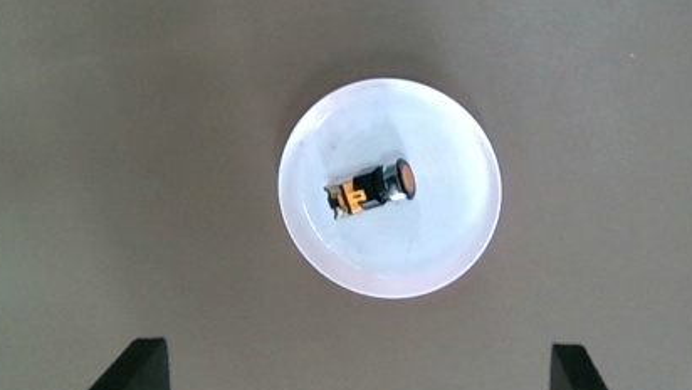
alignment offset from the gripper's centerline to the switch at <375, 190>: 1.2 cm left; 3.5 cm down
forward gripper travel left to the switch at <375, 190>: 34.7 cm
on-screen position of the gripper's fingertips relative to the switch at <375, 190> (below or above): below
